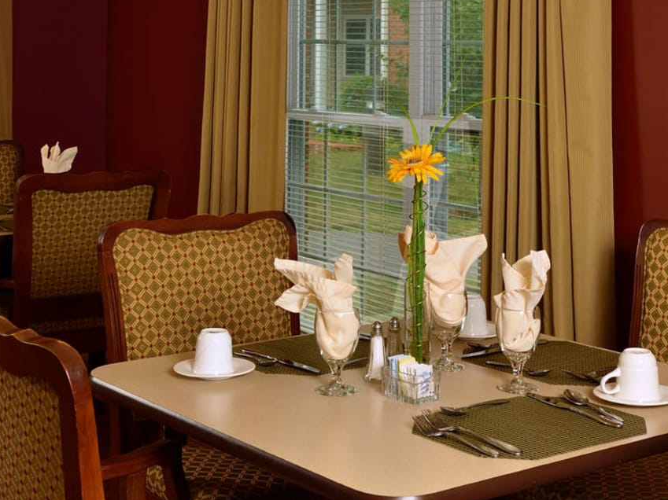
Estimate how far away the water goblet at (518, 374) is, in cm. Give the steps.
Endpoints: (517, 351), (517, 394)
Real size ≈ 8.8 cm
Apparent size = 394 − 351 = 43 px
Focal length ≈ 1380 px
Depth = focal length × real size / apparent size = 1380 × 8.8 / 43 = 282.4 cm
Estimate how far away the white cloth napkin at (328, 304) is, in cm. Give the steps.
Endpoints: (341, 255), (340, 362)
Real size ≈ 21.1 cm
Apparent size = √((341 − 340)² + (362 − 255)²) = 107 px
Depth = focal length × real size / apparent size = 1380 × 21.1 / 107 = 272.1 cm
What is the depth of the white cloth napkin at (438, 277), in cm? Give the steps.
Endpoints: (434, 233), (434, 323)
Real size ≈ 18.5 cm
Apparent size = 323 − 233 = 90 px
Depth = focal length × real size / apparent size = 1380 × 18.5 / 90 = 283.7 cm
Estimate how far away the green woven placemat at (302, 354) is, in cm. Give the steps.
Endpoints: (234, 348), (368, 348)
Real size ≈ 30.0 cm
Apparent size = 368 − 234 = 134 px
Depth = focal length × real size / apparent size = 1380 × 30.0 / 134 = 309.0 cm
